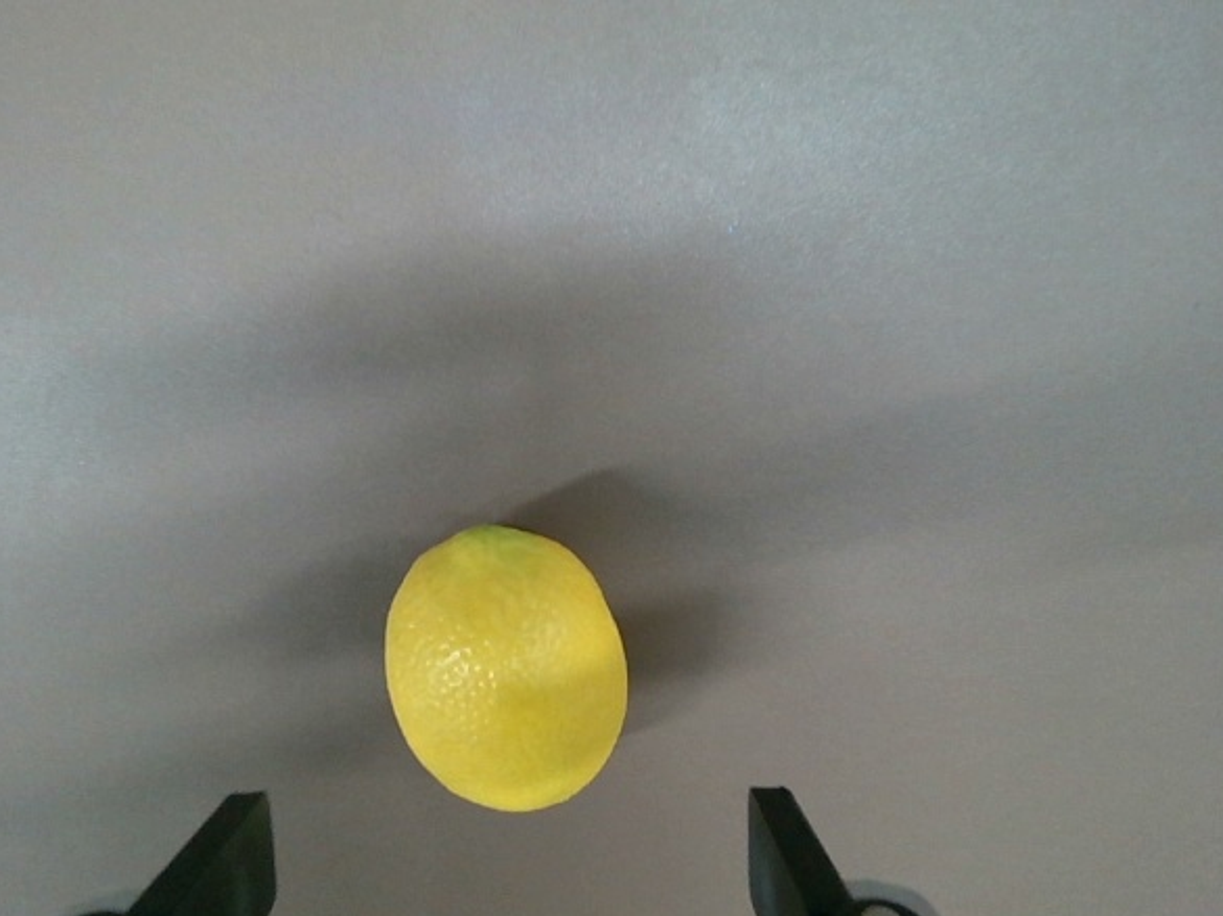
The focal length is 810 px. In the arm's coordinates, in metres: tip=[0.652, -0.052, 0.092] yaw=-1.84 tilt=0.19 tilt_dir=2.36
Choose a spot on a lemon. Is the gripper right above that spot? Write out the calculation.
Lemon: pixel (504, 668)
Going straight down, the gripper lands at: (535, 698)
Offset right in the image ≈ -0.007 m
Offset up in the image ≈ 0.008 m
Image right, in the arm's axes = (cos(yaw), sin(yaw)) = (cos(-1.84), sin(-1.84)) = (-0.266, -0.964)
Image up, in the arm's axes = (-sin(yaw), cos(yaw)) = (0.964, -0.266)
Move = offset right · image right + offset up · image up = -0.007 · (-0.266, -0.964) + 0.008 · (0.964, -0.266) = (0.010, 0.005) m
Goal = tip + move = (0.652, -0.052) + (0.010, 0.005) = (0.662, -0.047) m
Distance to move = √(0.010² + 0.005²) = 0.011 m
Lined up (within 0.02 m)? 0.011 < 0.02, so yes
